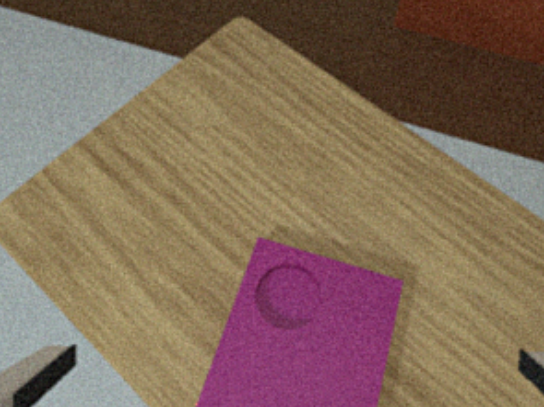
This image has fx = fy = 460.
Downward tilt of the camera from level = 66°
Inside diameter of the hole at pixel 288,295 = 5 cm
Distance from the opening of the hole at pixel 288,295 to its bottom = 1 cm
